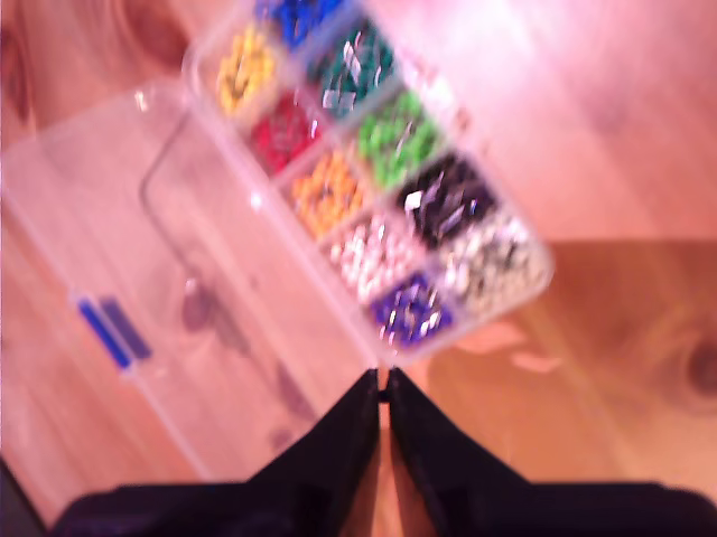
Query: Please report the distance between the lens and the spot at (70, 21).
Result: It's about 19.6 centimetres away.
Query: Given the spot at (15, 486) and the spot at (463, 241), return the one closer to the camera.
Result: Pretty sure it's the spot at (463, 241).
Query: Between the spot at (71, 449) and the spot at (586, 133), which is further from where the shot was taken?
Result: The spot at (71, 449) is the more distant one.
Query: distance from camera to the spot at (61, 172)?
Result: 21.6 centimetres, roughly.
